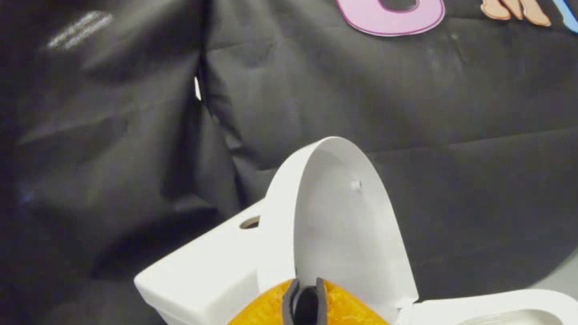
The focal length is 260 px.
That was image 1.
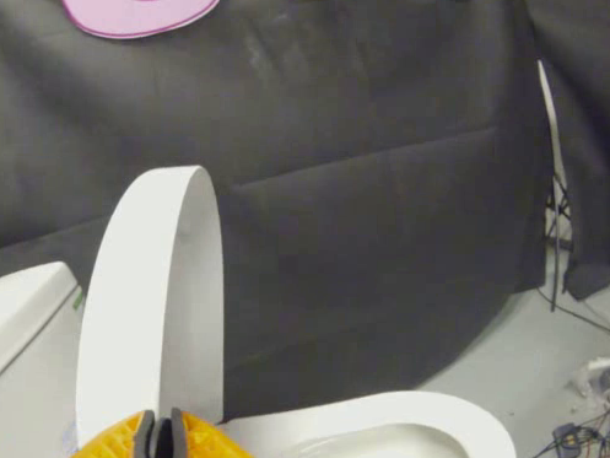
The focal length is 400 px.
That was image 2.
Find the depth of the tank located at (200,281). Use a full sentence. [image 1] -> The estimated depth of the tank located at (200,281) from the camera is 17.9cm.
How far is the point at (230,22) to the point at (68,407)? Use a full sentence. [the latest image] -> Measured point to point, the point at (230,22) and the point at (68,407) are 66.5cm apart.
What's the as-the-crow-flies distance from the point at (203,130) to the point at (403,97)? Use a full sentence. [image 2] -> The point at (203,130) and the point at (403,97) are 39.0cm apart.
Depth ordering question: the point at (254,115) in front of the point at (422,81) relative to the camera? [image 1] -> No
